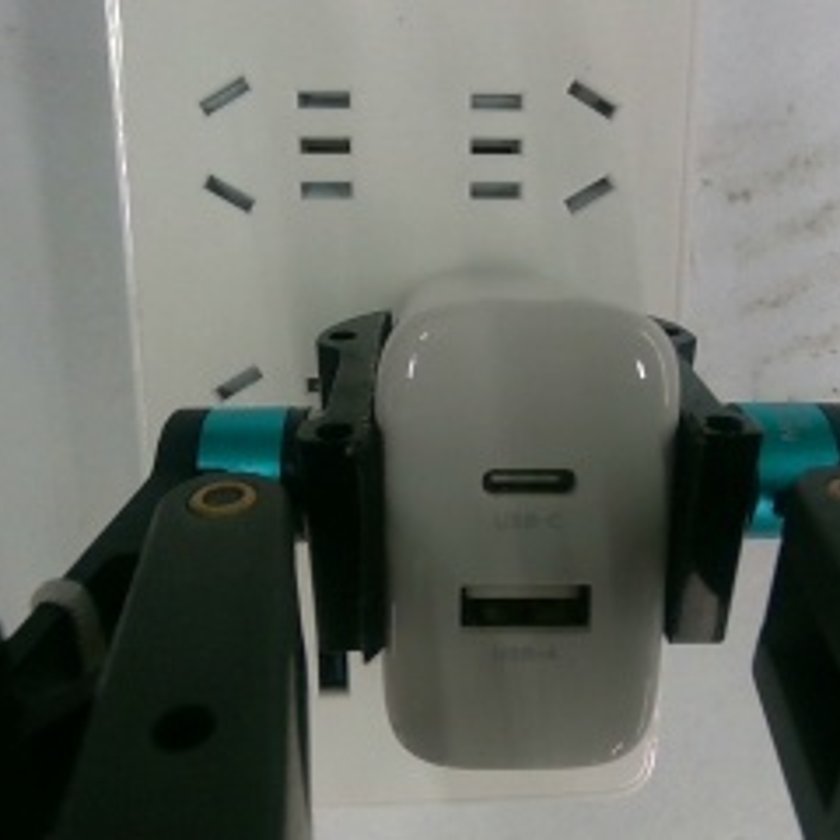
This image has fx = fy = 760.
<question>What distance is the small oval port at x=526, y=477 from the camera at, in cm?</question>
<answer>8.4cm</answer>
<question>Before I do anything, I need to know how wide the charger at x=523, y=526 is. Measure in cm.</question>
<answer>3.1cm</answer>
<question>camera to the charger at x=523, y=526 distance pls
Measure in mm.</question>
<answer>86mm</answer>
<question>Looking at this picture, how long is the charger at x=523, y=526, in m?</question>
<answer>0.057m</answer>
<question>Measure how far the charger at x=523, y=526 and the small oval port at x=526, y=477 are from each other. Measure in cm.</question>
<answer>0.6cm</answer>
